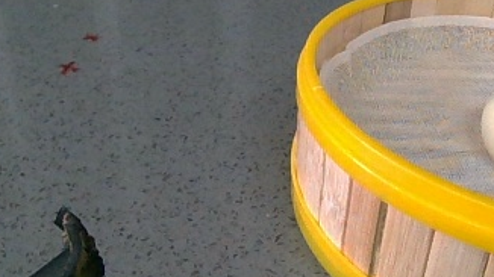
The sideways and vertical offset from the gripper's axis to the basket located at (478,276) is 4.7 cm right and 6.6 cm down.
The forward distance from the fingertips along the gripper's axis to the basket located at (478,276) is 6.2 cm.
